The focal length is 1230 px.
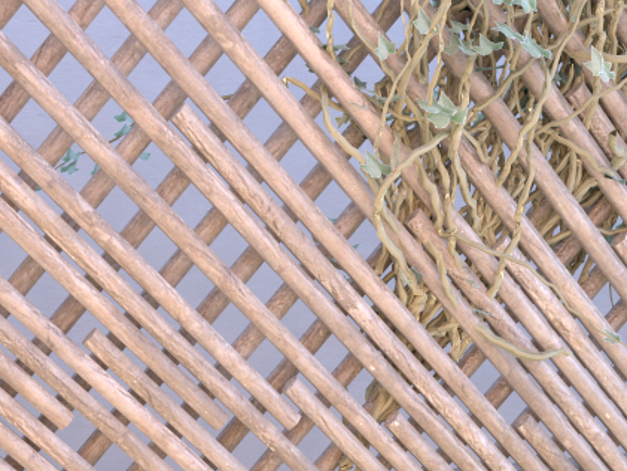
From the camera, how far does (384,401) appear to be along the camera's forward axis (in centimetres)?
208

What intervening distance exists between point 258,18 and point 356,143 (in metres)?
1.42

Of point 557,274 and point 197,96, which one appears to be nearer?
point 197,96

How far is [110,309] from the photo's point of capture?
6.21 ft

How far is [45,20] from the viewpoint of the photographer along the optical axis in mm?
1865

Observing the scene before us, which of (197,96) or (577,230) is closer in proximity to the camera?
(197,96)

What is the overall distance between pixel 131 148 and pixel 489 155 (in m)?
0.58

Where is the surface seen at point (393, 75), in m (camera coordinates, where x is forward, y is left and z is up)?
(2.02, -0.12, 0.21)

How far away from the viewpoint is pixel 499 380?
2191 millimetres

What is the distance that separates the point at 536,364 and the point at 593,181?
29 cm

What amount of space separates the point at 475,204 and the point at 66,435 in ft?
5.40

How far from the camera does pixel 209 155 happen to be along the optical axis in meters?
1.94

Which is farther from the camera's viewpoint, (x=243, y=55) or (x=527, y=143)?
(x=527, y=143)

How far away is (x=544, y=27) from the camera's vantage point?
2149 mm

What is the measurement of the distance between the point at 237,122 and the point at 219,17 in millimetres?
132

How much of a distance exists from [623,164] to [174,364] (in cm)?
80

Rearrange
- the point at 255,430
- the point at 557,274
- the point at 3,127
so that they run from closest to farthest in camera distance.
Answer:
the point at 3,127, the point at 255,430, the point at 557,274

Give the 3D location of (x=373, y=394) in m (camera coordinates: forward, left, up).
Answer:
(2.11, -0.10, -0.25)

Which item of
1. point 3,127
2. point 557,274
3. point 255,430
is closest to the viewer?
point 3,127

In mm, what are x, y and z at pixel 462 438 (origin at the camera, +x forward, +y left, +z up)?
(2112, -252, -324)

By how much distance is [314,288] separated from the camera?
1998 millimetres

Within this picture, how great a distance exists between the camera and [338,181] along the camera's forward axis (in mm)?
2010

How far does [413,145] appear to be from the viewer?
2.11 m
